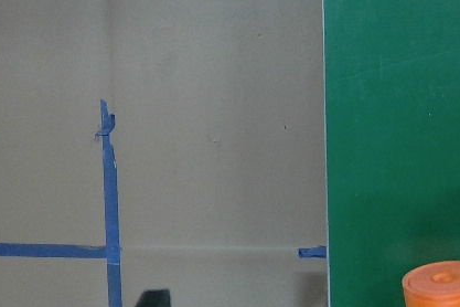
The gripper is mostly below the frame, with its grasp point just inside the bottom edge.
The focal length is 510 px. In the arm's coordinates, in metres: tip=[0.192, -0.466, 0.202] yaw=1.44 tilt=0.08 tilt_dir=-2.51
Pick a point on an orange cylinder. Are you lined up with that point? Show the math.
Orange cylinder: at (442, 292)
Where the gripper would land: (322, 210)
Offset right in the picture ≈ 0.056 m
Offset up in the picture ≈ -0.027 m
Picture right, in the arm's axes = (cos(yaw), sin(yaw)) = (cos(1.44), sin(1.44)) = (0.130, 0.991)
Picture up, in the arm's axes = (-sin(yaw), cos(yaw)) = (-0.991, 0.130)
Move = offset right × picture right + offset up × picture up = 0.056 × (0.130, 0.991) + (-0.027) × (-0.991, 0.130) = (0.034, 0.052) m
New position = tip + move = (0.192, -0.466) + (0.034, 0.052) = (0.226, -0.414) m
Length of the move = √(0.034² + 0.052²) = 0.062 m
Lined up (within 0.02 m)? 0.062 ≥ 0.02, so no
